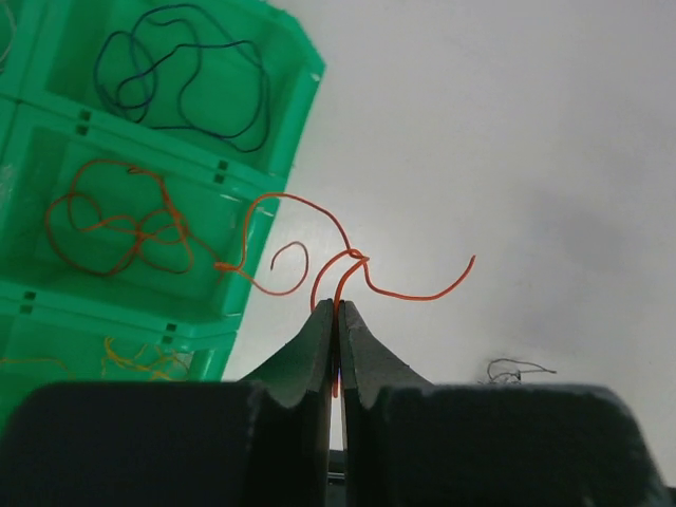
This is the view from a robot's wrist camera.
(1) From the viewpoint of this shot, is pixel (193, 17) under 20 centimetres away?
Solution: no
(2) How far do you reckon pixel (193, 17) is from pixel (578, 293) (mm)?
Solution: Just about 517 millimetres.
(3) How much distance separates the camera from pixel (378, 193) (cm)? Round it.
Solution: About 41 centimetres from the camera.
